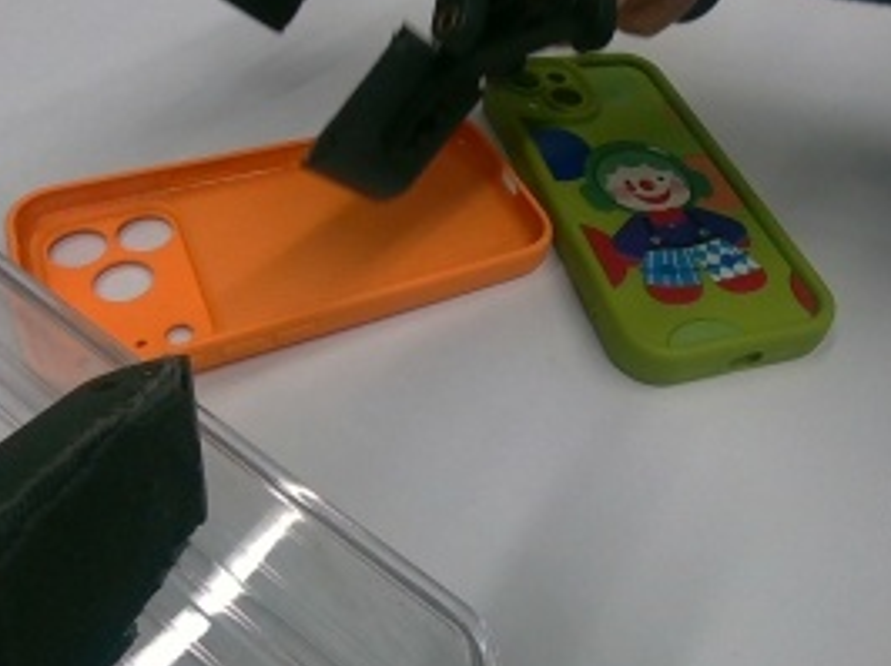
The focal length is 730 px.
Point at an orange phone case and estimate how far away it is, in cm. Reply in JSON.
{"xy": [286, 252], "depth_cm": 22.8}
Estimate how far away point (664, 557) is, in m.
0.18
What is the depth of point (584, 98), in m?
0.28
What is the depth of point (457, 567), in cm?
17.5
